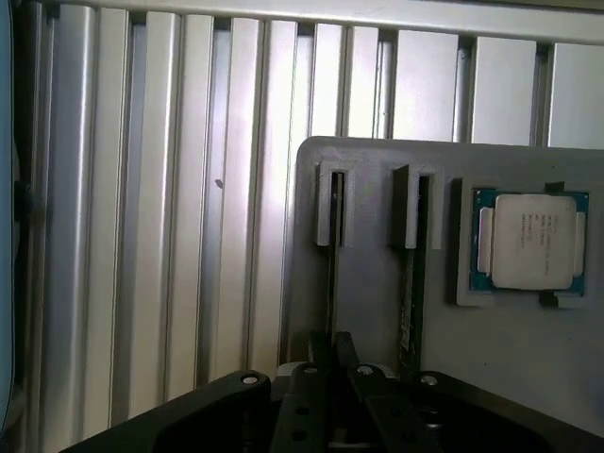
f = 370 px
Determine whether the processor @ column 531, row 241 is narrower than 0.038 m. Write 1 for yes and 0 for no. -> 0
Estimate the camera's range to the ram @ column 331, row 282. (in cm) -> The distance between the lens and the ram @ column 331, row 282 is 17.1 cm.
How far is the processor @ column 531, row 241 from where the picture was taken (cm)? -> The range from the camera to the processor @ column 531, row 241 is 16.5 cm.
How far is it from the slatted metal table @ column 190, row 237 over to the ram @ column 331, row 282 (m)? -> From the slatted metal table @ column 190, row 237 to the ram @ column 331, row 282 it is 0.071 m.
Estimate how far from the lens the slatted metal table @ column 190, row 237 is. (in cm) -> The camera is separated from the slatted metal table @ column 190, row 237 by 18.0 cm.
